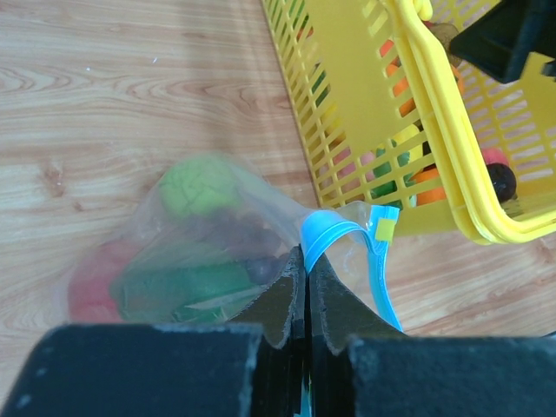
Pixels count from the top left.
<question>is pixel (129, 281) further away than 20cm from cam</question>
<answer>yes</answer>
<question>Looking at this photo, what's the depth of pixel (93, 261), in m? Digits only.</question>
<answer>0.34</answer>
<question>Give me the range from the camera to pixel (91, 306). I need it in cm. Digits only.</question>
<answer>33</answer>
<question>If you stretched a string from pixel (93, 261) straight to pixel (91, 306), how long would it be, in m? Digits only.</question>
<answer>0.04</answer>
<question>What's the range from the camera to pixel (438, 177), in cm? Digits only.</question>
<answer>22</answer>
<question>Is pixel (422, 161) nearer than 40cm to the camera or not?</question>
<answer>yes</answer>
